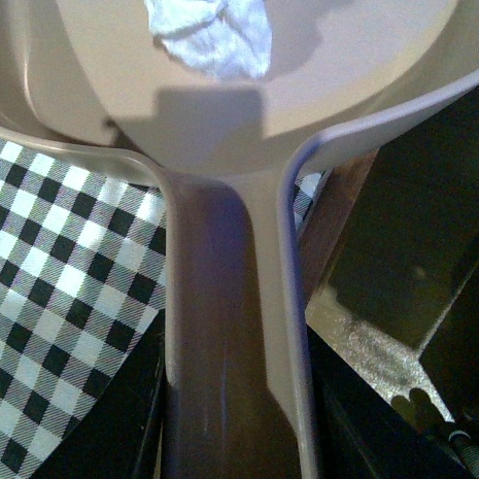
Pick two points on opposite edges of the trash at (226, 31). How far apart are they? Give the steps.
True size: about 5.2 cm
Edges: (151, 31), (271, 31)
Apparent size = 271 - 151 = 120 px
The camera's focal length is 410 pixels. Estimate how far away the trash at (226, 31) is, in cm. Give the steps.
Depth = focal length * true size / apparent size = 410 * 5.2 / 120 = 17.8 cm
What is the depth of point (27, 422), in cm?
17.6
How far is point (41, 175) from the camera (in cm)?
20.1
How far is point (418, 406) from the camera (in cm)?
59.9
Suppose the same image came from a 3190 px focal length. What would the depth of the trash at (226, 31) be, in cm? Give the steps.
Depth = focal length * true size / apparent size = 3190 * 5.2 / 120 = 138.2 cm
